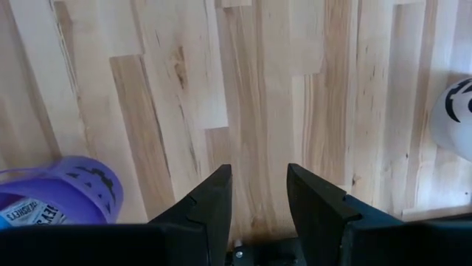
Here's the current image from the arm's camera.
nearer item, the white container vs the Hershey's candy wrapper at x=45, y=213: Hershey's candy wrapper
